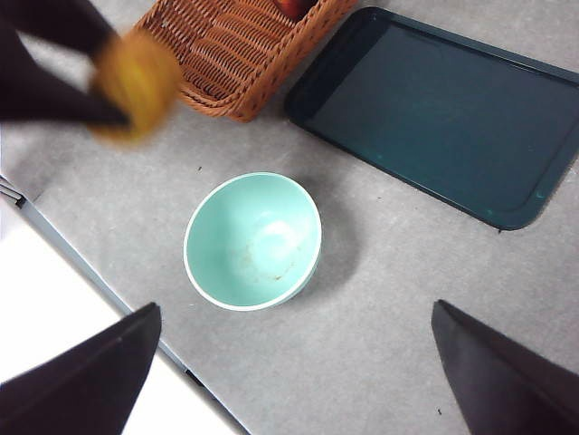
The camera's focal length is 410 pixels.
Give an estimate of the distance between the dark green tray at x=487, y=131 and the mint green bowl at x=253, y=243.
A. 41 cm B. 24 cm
B. 24 cm
